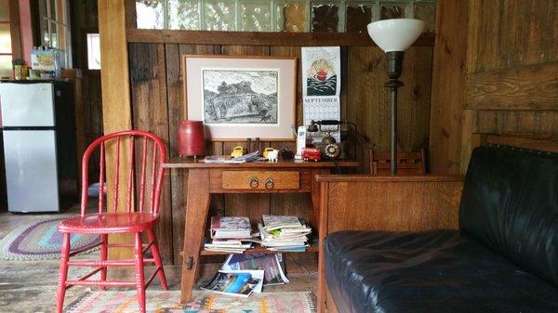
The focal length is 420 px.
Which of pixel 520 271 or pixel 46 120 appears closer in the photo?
pixel 520 271

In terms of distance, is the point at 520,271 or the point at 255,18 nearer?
the point at 520,271

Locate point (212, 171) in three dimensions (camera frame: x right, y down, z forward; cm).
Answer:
(-31, 7, 196)

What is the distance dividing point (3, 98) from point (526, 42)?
3.88m

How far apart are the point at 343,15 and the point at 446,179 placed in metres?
1.15

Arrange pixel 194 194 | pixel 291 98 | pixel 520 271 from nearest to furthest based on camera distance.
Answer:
pixel 520 271 < pixel 194 194 < pixel 291 98

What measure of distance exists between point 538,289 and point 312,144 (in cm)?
135

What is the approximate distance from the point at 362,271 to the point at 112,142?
1584 millimetres

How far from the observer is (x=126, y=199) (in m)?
2.29

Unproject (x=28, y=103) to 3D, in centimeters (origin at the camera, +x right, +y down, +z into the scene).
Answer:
(-217, -46, 362)

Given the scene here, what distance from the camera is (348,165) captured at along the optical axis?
201 centimetres

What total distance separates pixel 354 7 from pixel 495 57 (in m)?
0.82

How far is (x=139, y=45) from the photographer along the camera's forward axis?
2.21m

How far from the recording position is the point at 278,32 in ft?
7.50

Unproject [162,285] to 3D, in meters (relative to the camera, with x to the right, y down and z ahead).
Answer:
(-0.60, 0.66, 2.13)

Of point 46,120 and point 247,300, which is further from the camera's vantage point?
point 46,120

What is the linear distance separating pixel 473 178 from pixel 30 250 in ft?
8.72

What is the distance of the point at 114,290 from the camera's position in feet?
6.89

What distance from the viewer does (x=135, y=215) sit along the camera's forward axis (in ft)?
6.45

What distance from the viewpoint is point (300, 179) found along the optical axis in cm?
200

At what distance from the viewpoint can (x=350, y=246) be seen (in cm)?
143

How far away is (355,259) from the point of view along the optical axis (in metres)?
1.31

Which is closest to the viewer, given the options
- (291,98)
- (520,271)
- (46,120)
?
(520,271)
